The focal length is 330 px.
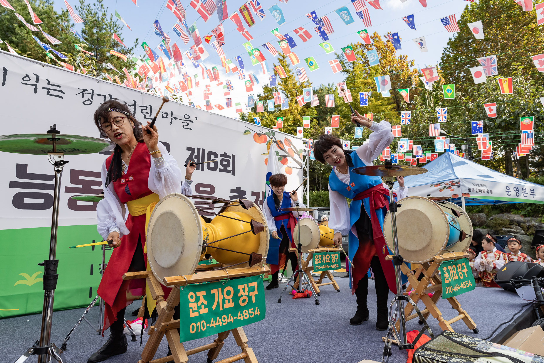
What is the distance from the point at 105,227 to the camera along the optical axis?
1852 mm

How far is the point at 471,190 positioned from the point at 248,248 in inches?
235

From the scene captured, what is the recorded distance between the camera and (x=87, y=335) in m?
2.53

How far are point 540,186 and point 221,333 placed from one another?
7628 millimetres

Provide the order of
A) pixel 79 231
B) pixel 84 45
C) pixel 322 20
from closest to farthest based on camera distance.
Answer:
1. pixel 79 231
2. pixel 322 20
3. pixel 84 45

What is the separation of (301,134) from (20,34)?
8.43 metres

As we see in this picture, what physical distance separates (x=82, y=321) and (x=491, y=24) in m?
16.5

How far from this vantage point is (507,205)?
1116cm

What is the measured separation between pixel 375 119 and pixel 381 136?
44.7 ft

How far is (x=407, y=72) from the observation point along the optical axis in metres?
16.0

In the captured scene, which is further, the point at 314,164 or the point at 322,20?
the point at 314,164

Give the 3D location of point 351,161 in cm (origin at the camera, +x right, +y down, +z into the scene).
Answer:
(64, -16, 262)

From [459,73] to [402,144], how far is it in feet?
26.6

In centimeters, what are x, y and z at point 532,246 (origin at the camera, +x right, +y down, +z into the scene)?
(644, 162, 813)

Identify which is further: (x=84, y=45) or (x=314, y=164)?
(x=314, y=164)

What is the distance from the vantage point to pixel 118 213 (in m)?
1.93

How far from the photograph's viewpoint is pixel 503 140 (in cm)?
1111

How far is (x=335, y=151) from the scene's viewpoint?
2.57m

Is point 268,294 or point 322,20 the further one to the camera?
point 322,20

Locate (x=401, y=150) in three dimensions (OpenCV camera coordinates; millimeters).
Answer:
(3816, -907, 9703)

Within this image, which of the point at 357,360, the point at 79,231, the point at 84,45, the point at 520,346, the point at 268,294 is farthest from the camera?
the point at 84,45

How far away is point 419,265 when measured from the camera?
2.55m

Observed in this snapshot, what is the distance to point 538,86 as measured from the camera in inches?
450
